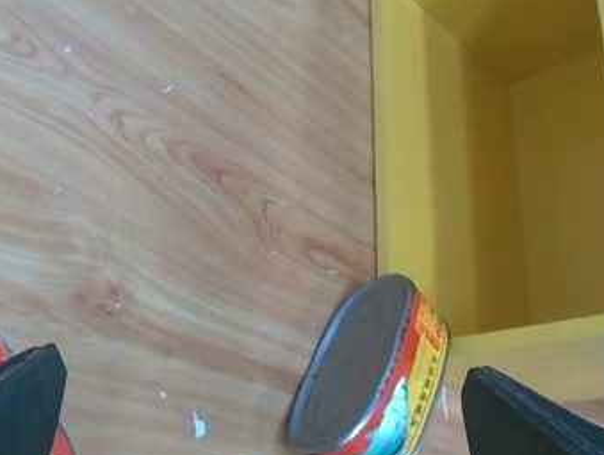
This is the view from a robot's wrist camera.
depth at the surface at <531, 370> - 19.3 inches
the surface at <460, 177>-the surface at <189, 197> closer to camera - the surface at <189, 197>
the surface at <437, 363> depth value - 16.7 inches
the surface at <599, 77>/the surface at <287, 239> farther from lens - the surface at <599, 77>
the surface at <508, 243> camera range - 26.3 inches
